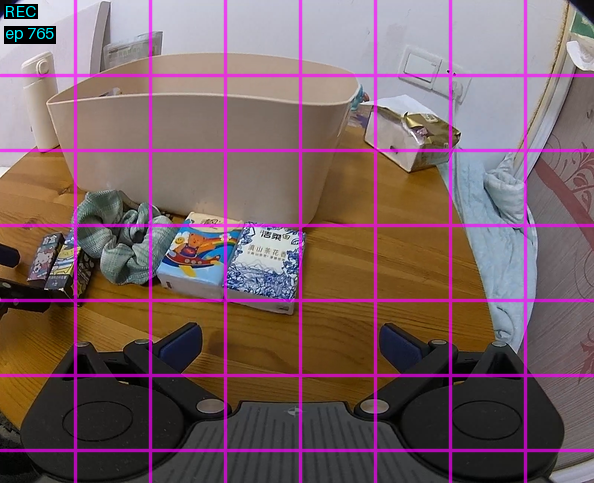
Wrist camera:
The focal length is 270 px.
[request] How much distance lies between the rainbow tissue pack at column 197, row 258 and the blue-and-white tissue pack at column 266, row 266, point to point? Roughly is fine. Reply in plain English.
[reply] The 3D distance between the rainbow tissue pack at column 197, row 258 and the blue-and-white tissue pack at column 266, row 266 comes to 48 mm.
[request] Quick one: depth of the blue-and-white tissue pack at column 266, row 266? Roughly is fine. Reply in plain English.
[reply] The photo places the blue-and-white tissue pack at column 266, row 266 at a depth of 186 mm.
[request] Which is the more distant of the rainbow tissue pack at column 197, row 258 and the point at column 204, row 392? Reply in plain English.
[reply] Ranking the rainbow tissue pack at column 197, row 258 and the point at column 204, row 392 by depth, the farther comes out as the rainbow tissue pack at column 197, row 258.
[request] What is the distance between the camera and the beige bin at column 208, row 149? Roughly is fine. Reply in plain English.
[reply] In this image, the depth of the beige bin at column 208, row 149 is roughly 166 mm.
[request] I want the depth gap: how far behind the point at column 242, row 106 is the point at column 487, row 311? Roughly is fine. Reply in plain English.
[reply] How much farther the point at column 487, row 311 is than the point at column 242, row 106 from the camera: 74 mm.
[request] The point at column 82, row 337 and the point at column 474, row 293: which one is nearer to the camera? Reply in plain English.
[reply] Out of the point at column 82, row 337 and the point at column 474, row 293, closest to the camera is the point at column 82, row 337.
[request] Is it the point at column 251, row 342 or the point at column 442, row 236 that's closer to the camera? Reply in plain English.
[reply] Between the point at column 251, row 342 and the point at column 442, row 236, the one closer to the camera is the point at column 251, row 342.
